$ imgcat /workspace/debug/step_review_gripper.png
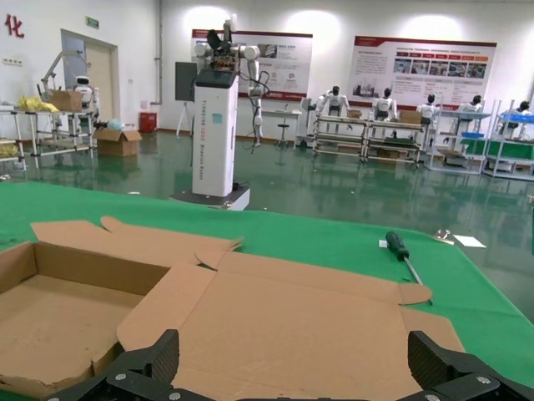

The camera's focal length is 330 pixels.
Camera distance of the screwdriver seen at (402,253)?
Maybe 2.0ft.
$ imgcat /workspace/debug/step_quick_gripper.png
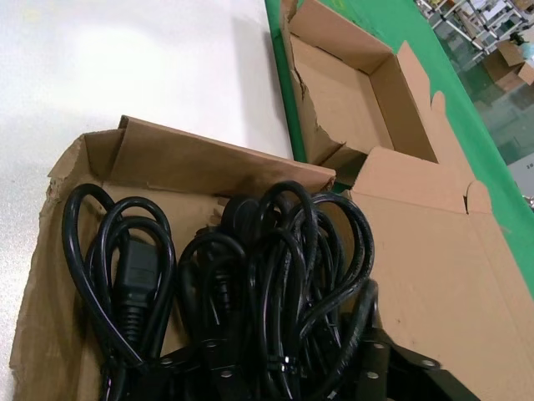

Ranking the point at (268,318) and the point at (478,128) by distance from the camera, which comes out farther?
It's the point at (478,128).
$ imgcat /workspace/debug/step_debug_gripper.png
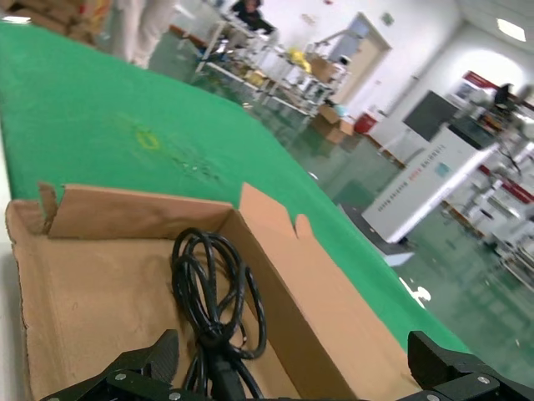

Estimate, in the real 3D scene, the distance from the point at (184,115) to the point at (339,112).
About 16.1ft apart.
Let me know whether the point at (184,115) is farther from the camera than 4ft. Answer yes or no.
No.
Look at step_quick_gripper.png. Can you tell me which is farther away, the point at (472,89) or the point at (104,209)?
Farther: the point at (472,89)
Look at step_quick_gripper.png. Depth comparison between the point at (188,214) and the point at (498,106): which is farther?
That would be the point at (498,106).
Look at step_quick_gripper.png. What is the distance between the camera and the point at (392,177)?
That's 1.0ft.
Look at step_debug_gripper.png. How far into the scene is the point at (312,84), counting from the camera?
Looks like 17.2ft.
